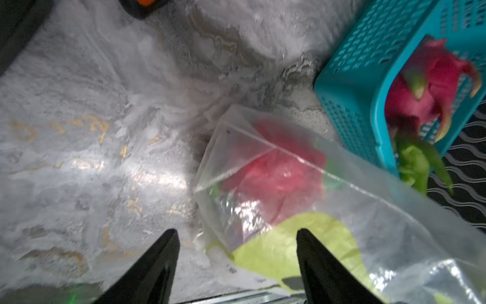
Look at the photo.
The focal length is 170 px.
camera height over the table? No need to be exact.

Approx. 18 cm

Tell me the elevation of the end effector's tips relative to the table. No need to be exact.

Approx. 12 cm

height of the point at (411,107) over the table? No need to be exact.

Approx. 8 cm

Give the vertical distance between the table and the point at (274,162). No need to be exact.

Approx. 9 cm

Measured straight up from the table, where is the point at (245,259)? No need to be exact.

Approx. 10 cm

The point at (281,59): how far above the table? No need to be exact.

Approx. 0 cm

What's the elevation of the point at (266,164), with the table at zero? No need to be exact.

Approx. 9 cm

